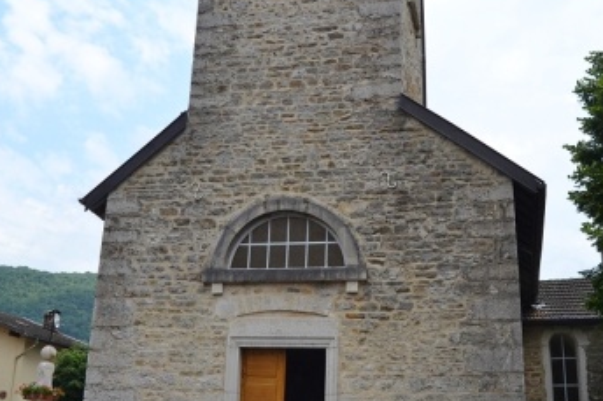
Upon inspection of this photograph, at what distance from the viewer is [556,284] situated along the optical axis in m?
22.6

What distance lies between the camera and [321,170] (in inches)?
499

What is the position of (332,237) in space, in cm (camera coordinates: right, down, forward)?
(44, 53, 1234)

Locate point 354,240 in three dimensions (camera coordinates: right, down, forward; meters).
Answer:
(0.76, 0.57, 12.12)

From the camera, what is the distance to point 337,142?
12.8 metres

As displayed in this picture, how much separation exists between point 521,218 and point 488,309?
2109 millimetres

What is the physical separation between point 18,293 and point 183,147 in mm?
54409

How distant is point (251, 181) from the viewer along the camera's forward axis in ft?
42.1

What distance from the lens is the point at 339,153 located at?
12.7 m

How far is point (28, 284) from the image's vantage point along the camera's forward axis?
6624 cm

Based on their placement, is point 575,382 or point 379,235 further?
point 575,382

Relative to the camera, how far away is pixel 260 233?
12.6 metres

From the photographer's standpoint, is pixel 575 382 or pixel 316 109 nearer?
pixel 316 109

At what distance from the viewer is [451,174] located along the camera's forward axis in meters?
12.1

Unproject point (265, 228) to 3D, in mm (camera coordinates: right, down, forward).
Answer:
(-537, 415, 12615)

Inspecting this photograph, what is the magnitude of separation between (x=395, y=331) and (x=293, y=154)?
310 centimetres

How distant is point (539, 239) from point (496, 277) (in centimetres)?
266

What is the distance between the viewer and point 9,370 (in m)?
30.8

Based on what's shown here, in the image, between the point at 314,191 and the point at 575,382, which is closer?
the point at 314,191

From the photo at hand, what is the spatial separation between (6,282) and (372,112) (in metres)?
58.9

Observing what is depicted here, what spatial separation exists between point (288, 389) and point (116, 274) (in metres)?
4.76
